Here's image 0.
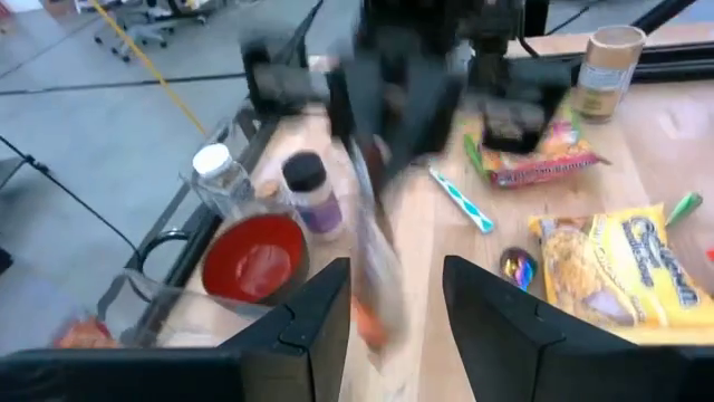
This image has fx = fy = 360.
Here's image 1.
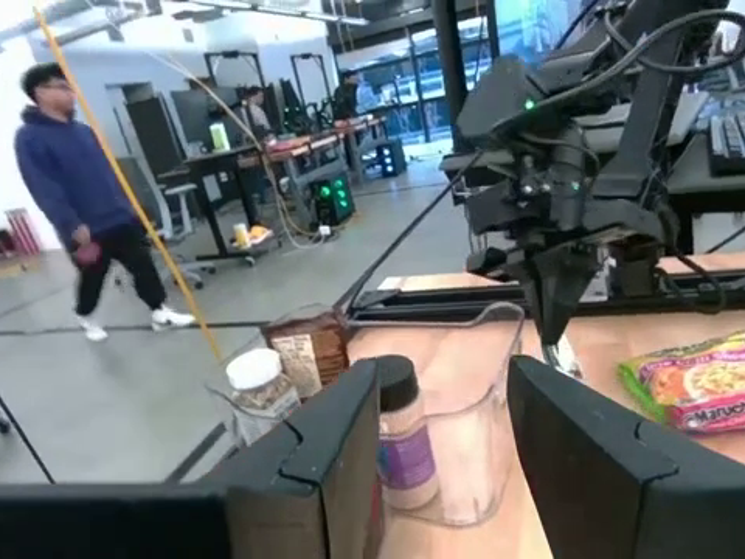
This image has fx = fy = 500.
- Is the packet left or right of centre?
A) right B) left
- A
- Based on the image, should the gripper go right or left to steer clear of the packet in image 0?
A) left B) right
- A
